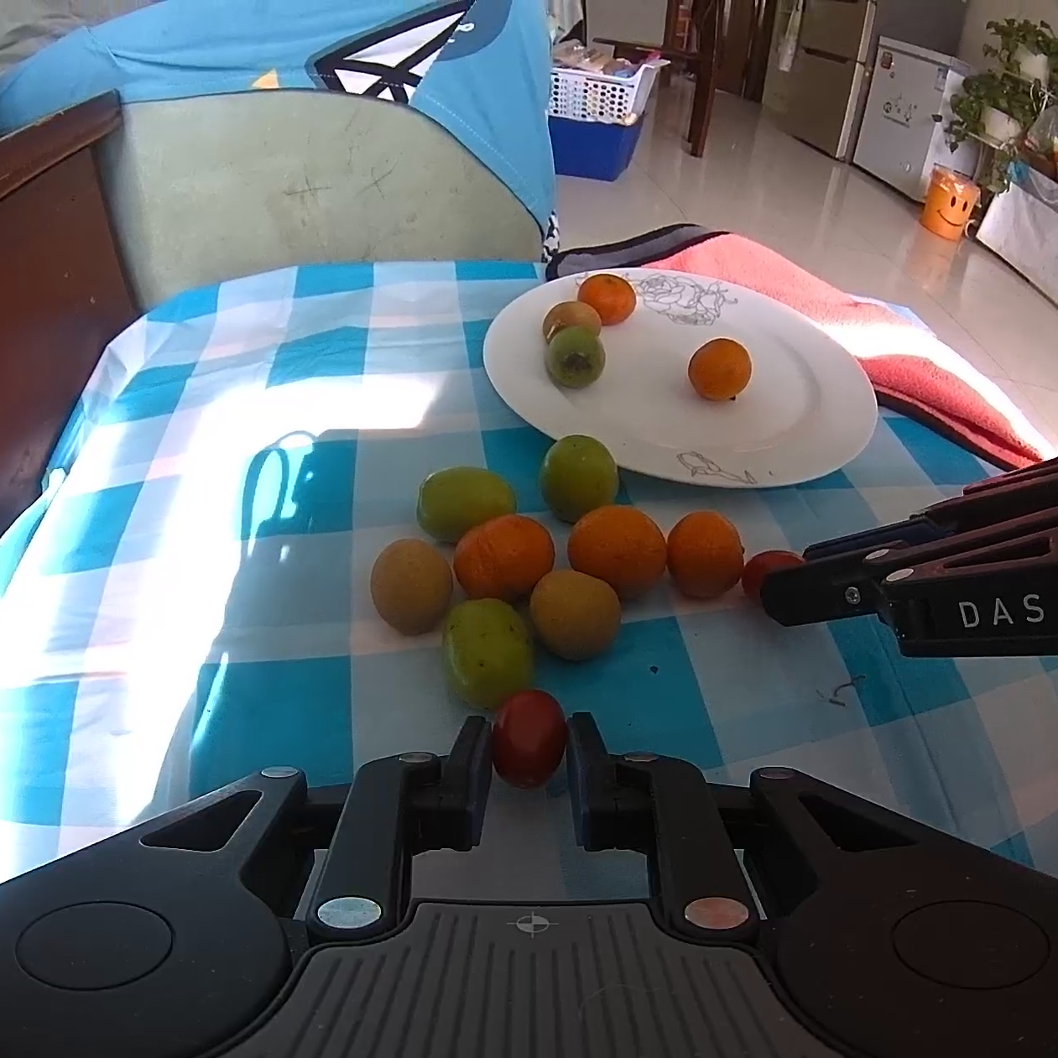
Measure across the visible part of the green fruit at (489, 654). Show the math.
Physical size ≈ 2.6 cm
Edges: (443, 654), (533, 654)
Apparent size = 533 - 443 = 90 px
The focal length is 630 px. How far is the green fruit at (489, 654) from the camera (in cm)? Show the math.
Distance from the camera = focal length * physical size / apparent size = 630 * 2.6 / 90 = 18.2 cm
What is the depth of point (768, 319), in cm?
33.6
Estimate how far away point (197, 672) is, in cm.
19.3
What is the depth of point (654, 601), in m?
0.218
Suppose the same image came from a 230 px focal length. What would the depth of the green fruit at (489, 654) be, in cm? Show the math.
Distance from the camera = focal length * physical size / apparent size = 230 * 2.6 / 90 = 6.6 cm
